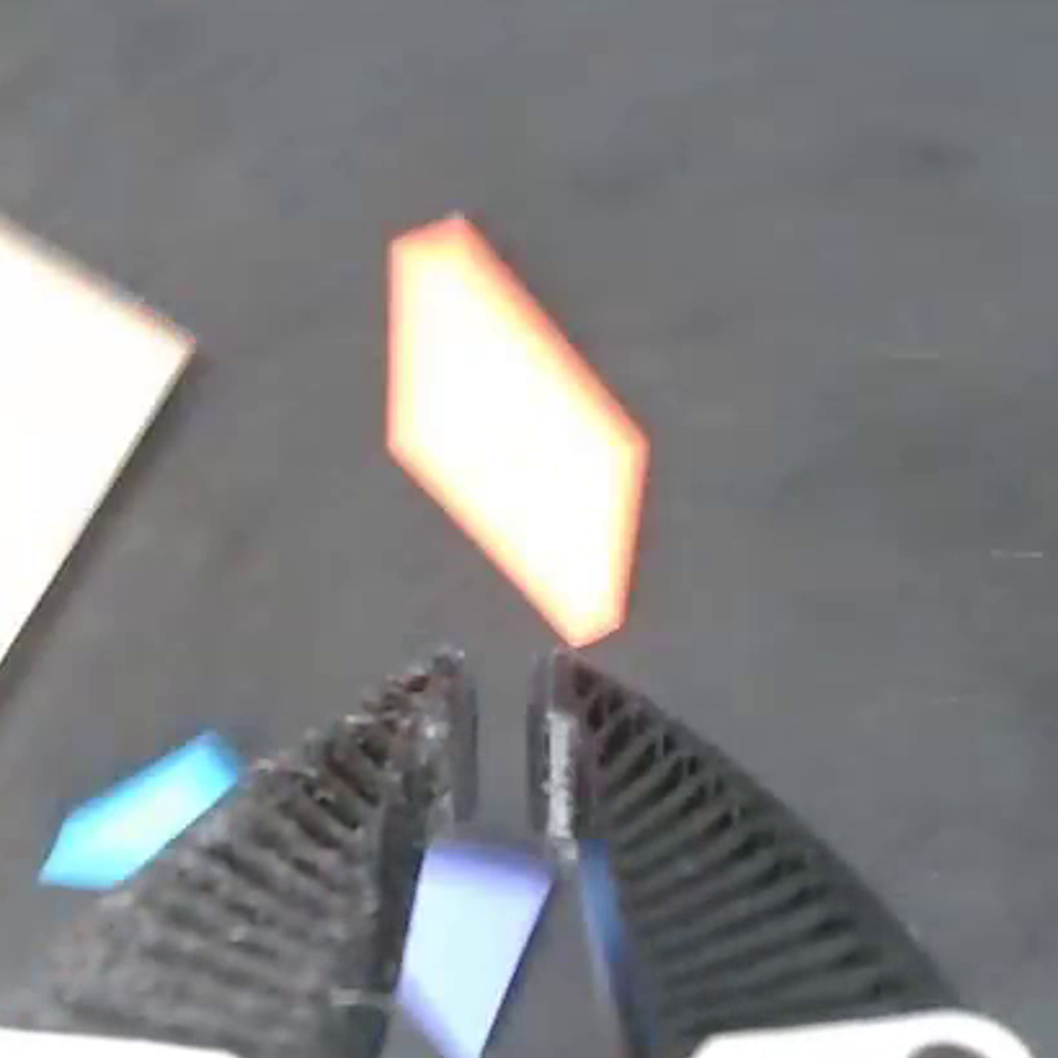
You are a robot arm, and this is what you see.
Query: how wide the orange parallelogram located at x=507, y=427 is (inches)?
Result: 1.4 inches.
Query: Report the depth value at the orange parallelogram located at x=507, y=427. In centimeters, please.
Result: 19.5 centimeters.
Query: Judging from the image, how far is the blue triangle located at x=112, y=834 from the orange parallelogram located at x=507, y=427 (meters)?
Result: 0.106 meters.
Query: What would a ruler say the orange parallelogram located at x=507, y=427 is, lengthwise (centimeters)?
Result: 6.5 centimeters.
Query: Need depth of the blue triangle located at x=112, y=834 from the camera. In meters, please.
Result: 0.216 meters.
